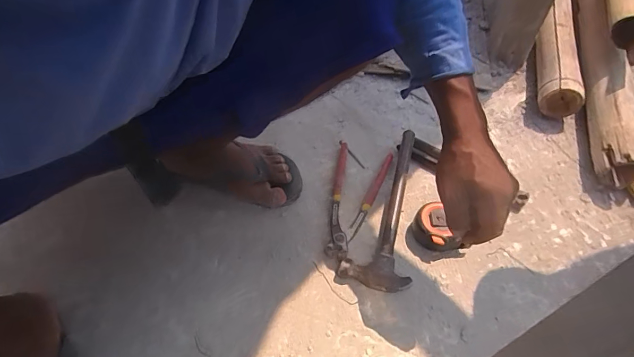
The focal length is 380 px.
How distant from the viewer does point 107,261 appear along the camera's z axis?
53.8 cm

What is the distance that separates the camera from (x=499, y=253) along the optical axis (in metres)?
0.554

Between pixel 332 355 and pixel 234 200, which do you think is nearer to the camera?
pixel 332 355

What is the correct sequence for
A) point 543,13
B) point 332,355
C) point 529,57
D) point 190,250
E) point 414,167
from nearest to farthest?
point 332,355, point 190,250, point 414,167, point 543,13, point 529,57

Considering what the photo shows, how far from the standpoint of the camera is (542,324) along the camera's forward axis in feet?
0.595

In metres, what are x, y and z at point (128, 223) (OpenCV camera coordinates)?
(-0.279, 0.067, 0.567)

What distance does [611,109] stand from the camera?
0.647 m

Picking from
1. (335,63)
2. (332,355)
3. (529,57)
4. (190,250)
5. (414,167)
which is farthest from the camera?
(529,57)

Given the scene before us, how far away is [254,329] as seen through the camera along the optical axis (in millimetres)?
484

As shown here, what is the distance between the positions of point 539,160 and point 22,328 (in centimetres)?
77.6

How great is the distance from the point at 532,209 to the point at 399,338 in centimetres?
30.4

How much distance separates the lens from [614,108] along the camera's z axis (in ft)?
2.114

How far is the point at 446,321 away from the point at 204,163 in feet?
1.311

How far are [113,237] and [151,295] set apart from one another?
115 millimetres

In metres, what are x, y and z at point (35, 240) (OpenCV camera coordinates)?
(-0.405, 0.089, 0.550)

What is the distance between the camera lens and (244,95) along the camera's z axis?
42.4 centimetres

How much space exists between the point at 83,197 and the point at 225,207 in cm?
21.8

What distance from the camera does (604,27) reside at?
77.1 centimetres

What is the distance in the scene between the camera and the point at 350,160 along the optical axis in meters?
0.660

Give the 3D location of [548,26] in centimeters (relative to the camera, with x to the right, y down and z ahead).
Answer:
(47.4, -31.1, 78.1)

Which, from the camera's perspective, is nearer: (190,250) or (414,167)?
(190,250)

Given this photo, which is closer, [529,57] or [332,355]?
[332,355]

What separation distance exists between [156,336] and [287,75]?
14.06 inches
